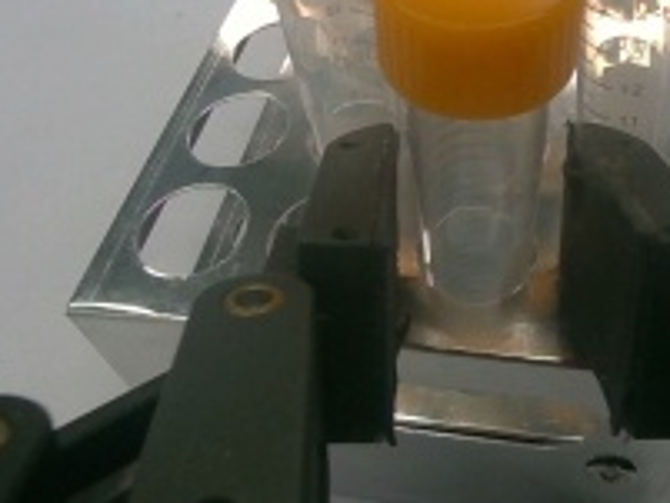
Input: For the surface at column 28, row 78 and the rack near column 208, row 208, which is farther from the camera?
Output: The surface at column 28, row 78.
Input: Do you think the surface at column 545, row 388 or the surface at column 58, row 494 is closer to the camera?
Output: The surface at column 58, row 494.
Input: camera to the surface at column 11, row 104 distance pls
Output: 27.0 cm.
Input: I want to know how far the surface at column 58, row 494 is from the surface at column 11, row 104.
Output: 23.5 cm.
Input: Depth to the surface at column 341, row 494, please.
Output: 16.7 cm.
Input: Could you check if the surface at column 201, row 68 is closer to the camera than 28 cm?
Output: Yep.
